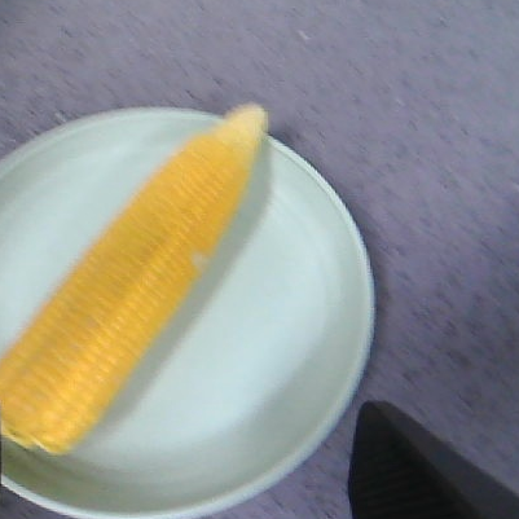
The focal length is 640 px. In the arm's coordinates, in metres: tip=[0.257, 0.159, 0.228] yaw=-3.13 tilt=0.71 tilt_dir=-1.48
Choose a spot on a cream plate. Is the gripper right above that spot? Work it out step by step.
Cream plate: pixel (251, 374)
Spot straight below the gripper: (196, 480)
Error right in the picture ≈ 0.024 m
Error up in the picture ≈ 0.046 m
Picture right, in the arm's axes = (cos(yaw), sin(yaw)) = (cos(-3.13), sin(-3.13)) = (-1.000, -0.012)
Picture up, in the arm's axes = (-sin(yaw), cos(yaw)) = (0.012, -1.000)
Move = error right * picture right + error up * picture up = 0.024 * (-1.000, -0.012) + 0.046 * (0.012, -1.000) = (-0.023, -0.046) m
Target = tip + move = (0.257, 0.159) + (-0.023, -0.046) = (0.234, 0.113) m
Distance to move = sqrt((-0.023)^2 + (-0.046)^2) = 0.051 m
Lined up (within 0.02 m)? 0.051 >= 0.02, so no
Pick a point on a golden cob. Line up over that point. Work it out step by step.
Golden cob: pixel (56, 381)
Spot straight below the gripper: (196, 480)
Error right in the picture ≈ -0.053 m
Error up in the picture ≈ 0.034 m
Picture right, in the arm's axes = (cos(yaw), sin(yaw)) = (cos(-3.13), sin(-3.13)) = (-1.000, -0.012)
Picture up, in the arm's axes = (-sin(yaw), cos(yaw)) = (0.012, -1.000)
Move = error right * picture right + error up * picture up = -0.053 * (-1.000, -0.012) + 0.034 * (0.012, -1.000) = (0.053, -0.033) m
Target = tip + move = (0.257, 0.159) + (0.053, -0.033) = (0.310, 0.126) m
Distance to move = sqrt(0.053^2 + (-0.033)^2) = 0.062 m
Lined up before moving (within 0.02 m)? 0.062 >= 0.02, so no
